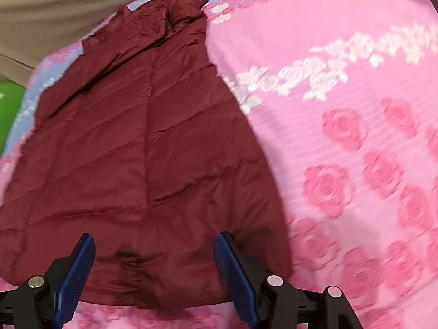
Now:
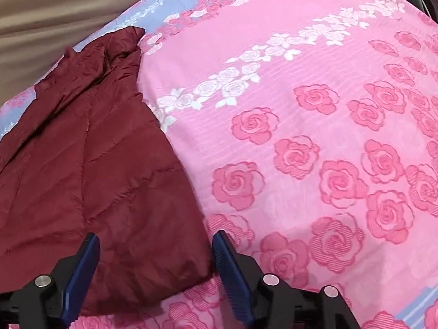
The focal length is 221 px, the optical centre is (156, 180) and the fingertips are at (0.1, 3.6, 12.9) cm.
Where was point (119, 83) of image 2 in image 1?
[189, 49]
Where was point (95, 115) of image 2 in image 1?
[159, 80]
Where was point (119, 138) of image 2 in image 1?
[192, 112]
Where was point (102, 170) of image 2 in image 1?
[171, 145]
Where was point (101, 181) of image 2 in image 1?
[171, 159]
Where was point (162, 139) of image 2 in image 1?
[245, 122]
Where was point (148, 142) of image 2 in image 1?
[232, 123]
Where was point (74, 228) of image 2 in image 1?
[134, 207]
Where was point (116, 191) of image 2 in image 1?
[191, 174]
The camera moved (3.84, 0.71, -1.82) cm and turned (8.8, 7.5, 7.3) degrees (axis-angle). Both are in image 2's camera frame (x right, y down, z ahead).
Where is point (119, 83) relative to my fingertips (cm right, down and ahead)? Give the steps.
In image 1: (189, 49)
Lens distortion: too large to triangulate
Depth ≈ 28.1 cm
Right of the camera ≈ -5.1 cm
Down from the camera ≈ -13.3 cm
Offset = (right, down, depth) − fingertips = (-5.1, -13.3, 28.1) − (0.1, 3.6, 12.9) = (-5.2, -16.9, 15.2) cm
Would the fingertips close on that exact spot? no
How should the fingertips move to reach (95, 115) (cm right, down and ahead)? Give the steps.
In image 1: (159, 80)
Lens distortion: too large to triangulate
Depth ≈ 27.2 cm
Right of the camera ≈ -7.9 cm
Down from the camera ≈ -8.5 cm
Offset = (right, down, depth) − fingertips = (-7.9, -8.5, 27.2) − (0.1, 3.6, 12.9) = (-8.0, -12.1, 14.3) cm
Would the fingertips close on that exact spot? no
